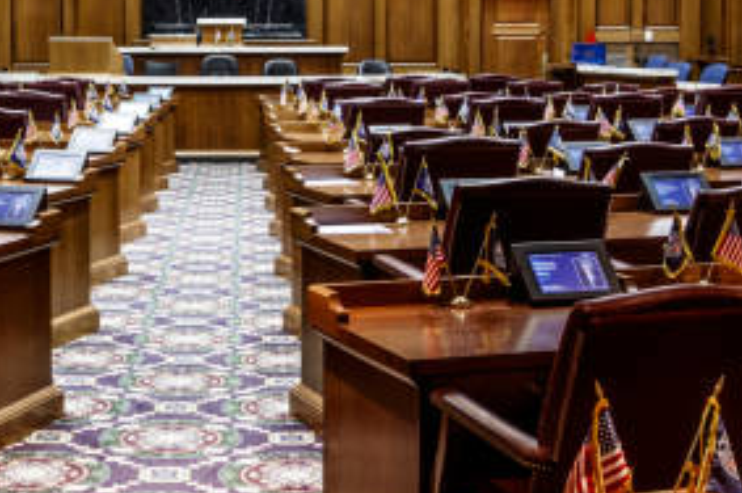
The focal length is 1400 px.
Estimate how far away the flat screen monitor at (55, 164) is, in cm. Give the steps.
Endpoints: (25, 166), (86, 168)
Physical size ≈ 29.4 cm
Apparent size = √((86 − 25)² + (168 − 166)²) = 61 px
Depth = focal length × physical size / apparent size = 1400 × 29.4 / 61 = 674.8 cm
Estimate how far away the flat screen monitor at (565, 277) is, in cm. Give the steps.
Endpoints: (515, 274), (615, 271)
Physical size ≈ 27.1 cm
Apparent size = √((615 − 515)² + (274 − 271)²) = 100 px
Depth = focal length × physical size / apparent size = 1400 × 27.1 / 100 = 379.4 cm
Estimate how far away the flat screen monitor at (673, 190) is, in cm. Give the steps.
Endpoints: (643, 187), (706, 185)
Physical size ≈ 24.6 cm
Apparent size = √((706 − 643)² + (187 − 185)²) = 63 px
Depth = focal length × physical size / apparent size = 1400 × 24.6 / 63 = 546.7 cm
